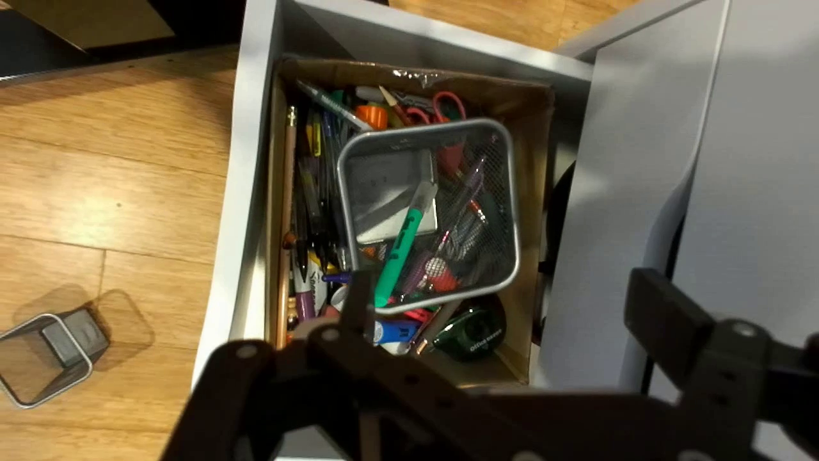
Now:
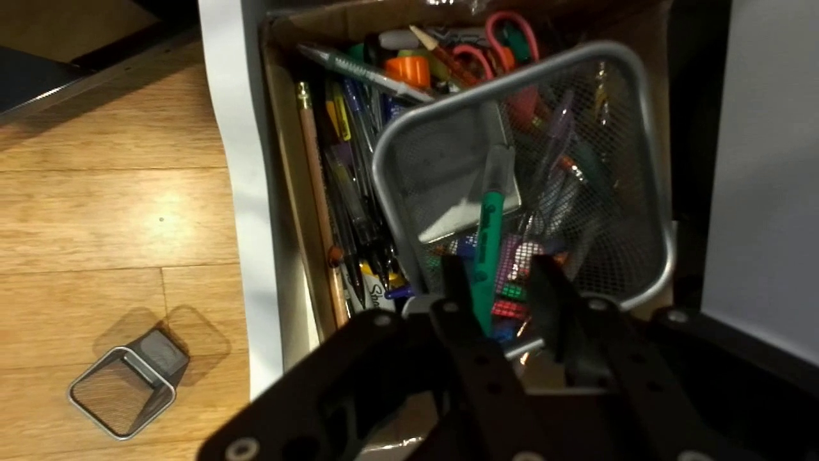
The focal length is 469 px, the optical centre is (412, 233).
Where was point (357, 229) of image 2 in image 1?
[311, 222]
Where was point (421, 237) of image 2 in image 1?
[358, 238]
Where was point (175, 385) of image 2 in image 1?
[92, 364]
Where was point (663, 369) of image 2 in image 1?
on the gripper
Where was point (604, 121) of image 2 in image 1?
[505, 183]
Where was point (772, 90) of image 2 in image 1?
[597, 174]
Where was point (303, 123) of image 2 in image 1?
[287, 136]
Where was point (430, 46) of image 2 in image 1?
[391, 103]
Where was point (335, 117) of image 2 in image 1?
[311, 137]
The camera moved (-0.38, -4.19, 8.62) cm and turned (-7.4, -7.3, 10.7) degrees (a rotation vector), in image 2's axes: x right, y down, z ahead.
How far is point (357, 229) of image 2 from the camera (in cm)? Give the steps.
In image 1: (311, 222)
Lens distortion: small
With the camera's turn undone = (311, 222) rotated by (7.4, 7.3, -10.7) degrees = (365, 175)
Disparity in y = 175 − 229 = -54 px
Pixels from centre = 175 − 233 = -58 px
Depth = (focal length × move down − pixels from centre × move ahead) ÷ disparity = (469 × (-4.19) − (-58) × 8.62) ÷ (-54) = (-1965.11 − (-499.96)) ÷ (-54) = -1465.15 ÷ (-54) = 27.1 cm
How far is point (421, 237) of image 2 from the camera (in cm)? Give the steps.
In image 1: (358, 238)
Lens distortion: small
With the camera's turn undone = (358, 238) rotated by (7.4, 7.3, -10.7) degrees = (414, 182)
Disparity in y = 182 − 237 = -55 px
Pixels from centre = 182 − 233 = -51 px
Depth = (focal length × move down − pixels from centre × move ahead) ÷ disparity = (469 × (-4.19) − (-51) × 8.62) ÷ (-55) = (-1965.11 − (-439.62)) ÷ (-55) = -1525.49 ÷ (-55) = 27.7 cm
